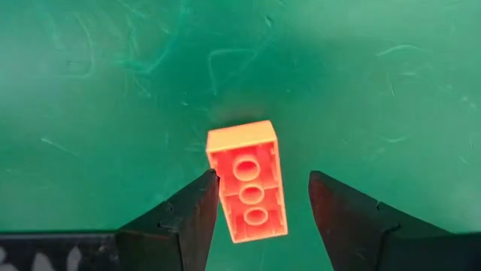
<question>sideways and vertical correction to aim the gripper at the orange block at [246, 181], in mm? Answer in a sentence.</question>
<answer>The lateral and vertical move bringing the gripper in line with the orange block at [246, 181] is 8 millimeters left and 4 millimeters down.</answer>
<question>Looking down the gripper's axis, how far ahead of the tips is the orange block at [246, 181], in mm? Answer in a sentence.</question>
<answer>To be level with the orange block at [246, 181], the gripper must still advance 7 millimeters.</answer>
